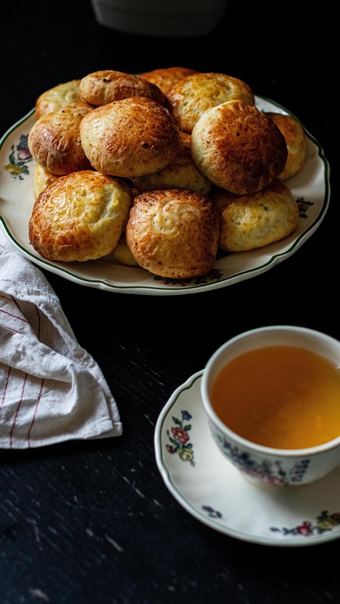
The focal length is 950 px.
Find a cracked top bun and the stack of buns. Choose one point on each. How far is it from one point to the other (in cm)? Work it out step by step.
Cracked top bun: at (80, 217), depth ≈ 71.6 cm
Stack of buns: at (159, 171), depth ≈ 73.8 cm
Offset in the image plane ≈ 7.1 cm
Depth offset = 73.8 − 71.6 = 2.2 cm
Distance = √(offset in the image plane² + depth offset²) = √(7.1² + 2.2²) = 7.4 cm
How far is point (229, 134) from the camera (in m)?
0.728
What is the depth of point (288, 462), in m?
0.545
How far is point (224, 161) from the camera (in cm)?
72.2
